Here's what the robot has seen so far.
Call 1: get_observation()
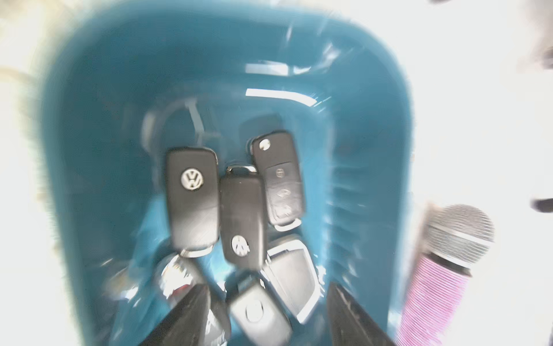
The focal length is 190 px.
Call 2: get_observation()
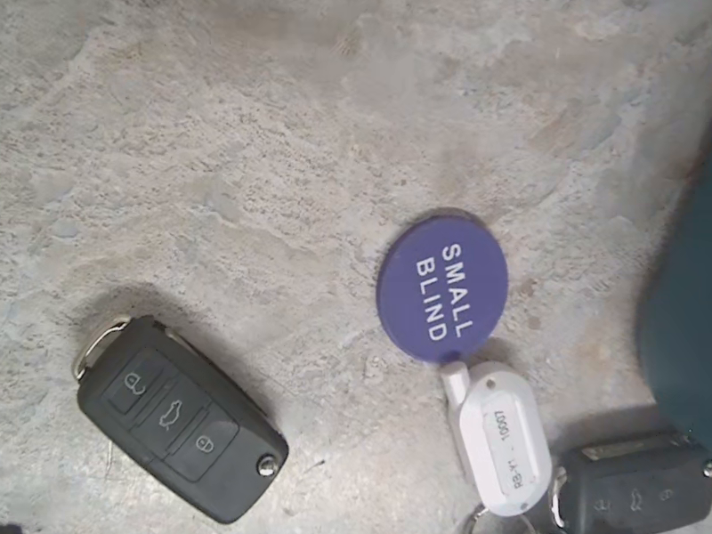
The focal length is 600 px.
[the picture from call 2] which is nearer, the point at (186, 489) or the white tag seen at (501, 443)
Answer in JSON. {"estimate": "point at (186, 489)"}
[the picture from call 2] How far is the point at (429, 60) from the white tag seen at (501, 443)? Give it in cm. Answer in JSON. {"estimate_cm": 12.4}
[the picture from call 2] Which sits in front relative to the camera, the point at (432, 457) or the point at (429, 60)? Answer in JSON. {"estimate": "point at (429, 60)"}
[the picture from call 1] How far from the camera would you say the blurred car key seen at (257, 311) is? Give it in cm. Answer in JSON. {"estimate_cm": 14.4}
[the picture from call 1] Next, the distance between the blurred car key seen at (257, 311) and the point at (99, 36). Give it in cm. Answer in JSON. {"estimate_cm": 16.7}
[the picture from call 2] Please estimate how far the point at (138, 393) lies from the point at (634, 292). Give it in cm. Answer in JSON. {"estimate_cm": 17.9}
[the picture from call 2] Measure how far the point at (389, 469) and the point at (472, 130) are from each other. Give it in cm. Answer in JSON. {"estimate_cm": 11.3}
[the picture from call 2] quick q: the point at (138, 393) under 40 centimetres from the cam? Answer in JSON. {"estimate": true}
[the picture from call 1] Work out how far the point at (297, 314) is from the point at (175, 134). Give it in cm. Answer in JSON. {"estimate_cm": 15.6}
